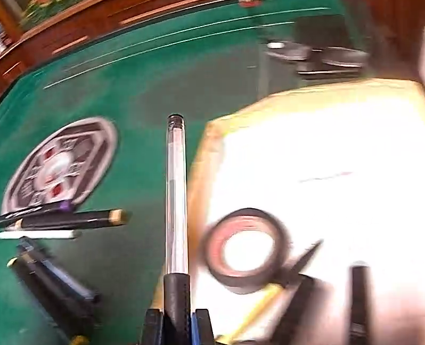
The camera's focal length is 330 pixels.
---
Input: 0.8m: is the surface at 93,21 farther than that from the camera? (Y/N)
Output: Y
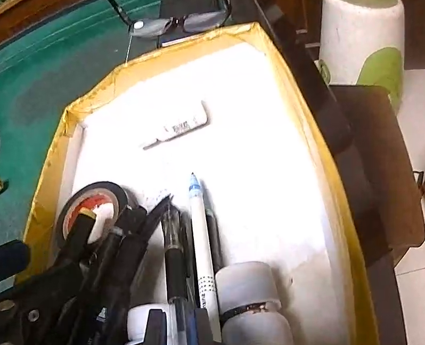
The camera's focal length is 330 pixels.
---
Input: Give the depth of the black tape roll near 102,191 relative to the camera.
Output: around 0.223m
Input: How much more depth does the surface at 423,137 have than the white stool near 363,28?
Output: around 0.217m
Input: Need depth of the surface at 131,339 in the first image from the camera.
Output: around 0.217m
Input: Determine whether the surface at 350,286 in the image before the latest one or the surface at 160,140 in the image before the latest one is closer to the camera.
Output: the surface at 350,286 in the image before the latest one
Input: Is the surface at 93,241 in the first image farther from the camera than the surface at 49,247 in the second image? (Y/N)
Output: Y
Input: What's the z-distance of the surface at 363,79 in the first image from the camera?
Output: around 0.324m
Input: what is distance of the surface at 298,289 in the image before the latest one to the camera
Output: around 0.166m
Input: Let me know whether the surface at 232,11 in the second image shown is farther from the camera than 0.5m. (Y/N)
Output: N
